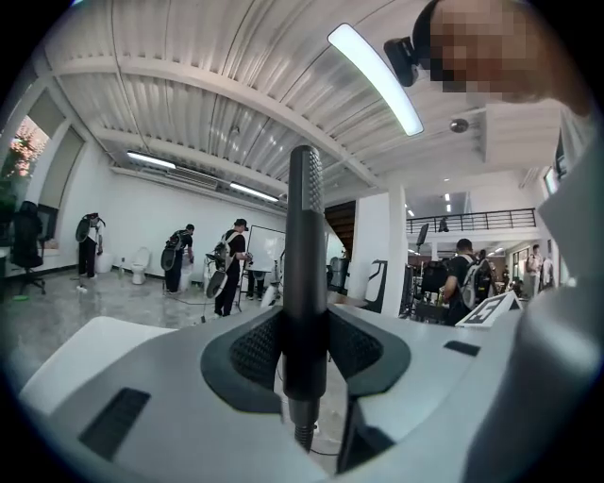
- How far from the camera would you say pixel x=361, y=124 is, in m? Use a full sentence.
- The range from the camera to pixel x=361, y=124 is 1.41 metres.
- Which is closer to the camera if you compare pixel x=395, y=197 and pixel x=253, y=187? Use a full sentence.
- Of pixel x=253, y=187 and pixel x=395, y=197, the one nearer the lens is pixel x=395, y=197.
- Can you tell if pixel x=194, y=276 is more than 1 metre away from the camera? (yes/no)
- yes
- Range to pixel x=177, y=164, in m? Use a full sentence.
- Seen from the camera, pixel x=177, y=164 lies at a depth of 2.55 metres.
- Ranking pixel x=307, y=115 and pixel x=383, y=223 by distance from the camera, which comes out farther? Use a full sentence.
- When pixel x=307, y=115 and pixel x=383, y=223 are compared by camera distance, the farther is pixel x=383, y=223.
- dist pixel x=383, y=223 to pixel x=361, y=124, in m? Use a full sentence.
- Taking depth into account, pixel x=383, y=223 and pixel x=361, y=124 are 2.07 metres apart.
